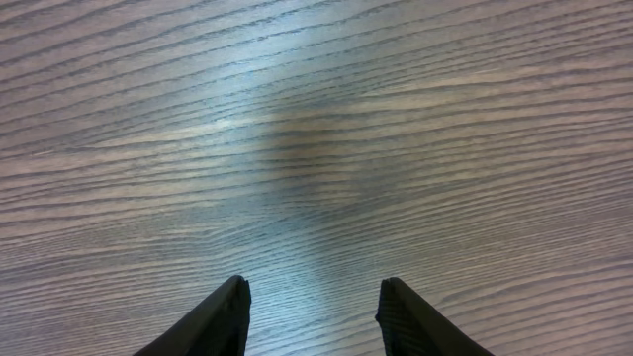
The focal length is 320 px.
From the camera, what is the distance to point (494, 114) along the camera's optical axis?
0.716 feet

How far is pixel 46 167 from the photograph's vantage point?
205 millimetres

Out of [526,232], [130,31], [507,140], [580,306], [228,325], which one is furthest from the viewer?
[580,306]

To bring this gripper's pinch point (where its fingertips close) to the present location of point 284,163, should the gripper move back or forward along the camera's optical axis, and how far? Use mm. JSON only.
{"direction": "forward", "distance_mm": 121}

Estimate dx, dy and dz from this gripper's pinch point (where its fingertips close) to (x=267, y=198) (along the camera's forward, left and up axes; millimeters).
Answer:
(127, 32, 20)

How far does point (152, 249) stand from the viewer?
225mm

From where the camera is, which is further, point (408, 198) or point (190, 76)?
point (408, 198)

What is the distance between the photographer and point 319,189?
223 millimetres

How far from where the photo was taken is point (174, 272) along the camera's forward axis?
0.23 m

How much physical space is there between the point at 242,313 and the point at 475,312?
0.24 meters

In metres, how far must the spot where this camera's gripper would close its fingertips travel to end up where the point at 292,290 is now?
0.16

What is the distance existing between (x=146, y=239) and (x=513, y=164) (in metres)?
0.27

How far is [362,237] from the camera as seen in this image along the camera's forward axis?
0.23 m

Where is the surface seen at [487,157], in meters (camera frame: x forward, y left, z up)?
(0.226, -0.123, 0.013)

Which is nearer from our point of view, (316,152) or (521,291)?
(316,152)

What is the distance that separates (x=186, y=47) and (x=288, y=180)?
0.341 feet

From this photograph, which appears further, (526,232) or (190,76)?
(526,232)

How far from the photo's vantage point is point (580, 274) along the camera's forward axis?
0.26 metres

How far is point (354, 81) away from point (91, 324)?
0.26 m

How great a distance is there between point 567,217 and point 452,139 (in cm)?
11.6

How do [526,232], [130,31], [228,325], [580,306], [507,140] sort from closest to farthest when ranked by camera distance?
[228,325] → [130,31] → [507,140] → [526,232] → [580,306]

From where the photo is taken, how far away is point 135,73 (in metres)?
0.20

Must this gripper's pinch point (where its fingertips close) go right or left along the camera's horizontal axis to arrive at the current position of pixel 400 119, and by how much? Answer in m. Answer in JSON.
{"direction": "right", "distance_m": 0.058}

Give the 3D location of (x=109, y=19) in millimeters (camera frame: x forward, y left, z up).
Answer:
(186, 120, 92)

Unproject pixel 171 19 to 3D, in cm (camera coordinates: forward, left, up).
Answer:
(18.9, 8.4, 9.3)

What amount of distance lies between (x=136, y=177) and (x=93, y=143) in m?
0.03

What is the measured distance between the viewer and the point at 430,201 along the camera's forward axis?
231 mm
